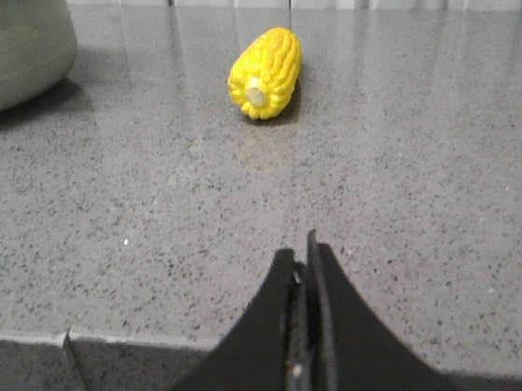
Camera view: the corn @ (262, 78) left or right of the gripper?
left
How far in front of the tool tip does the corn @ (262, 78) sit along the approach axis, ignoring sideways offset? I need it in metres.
0.24
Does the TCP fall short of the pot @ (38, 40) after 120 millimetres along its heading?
Yes.
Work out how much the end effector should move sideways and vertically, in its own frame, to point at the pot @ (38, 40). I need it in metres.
0.21 left, 0.03 up
